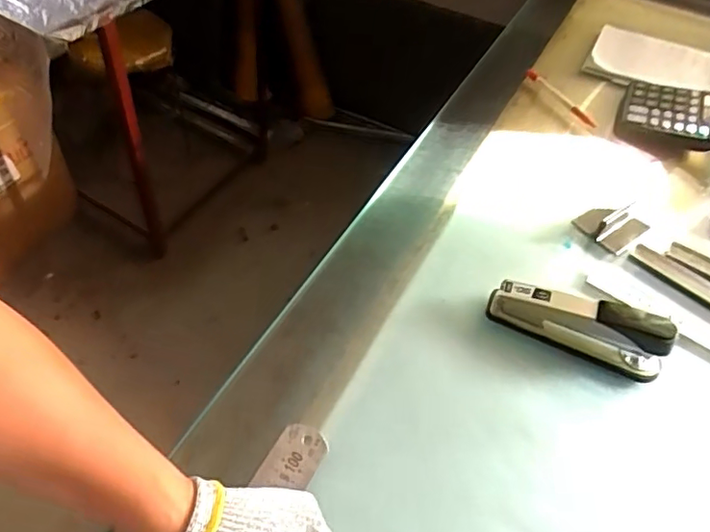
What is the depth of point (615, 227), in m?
0.590
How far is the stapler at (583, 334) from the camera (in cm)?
50.2
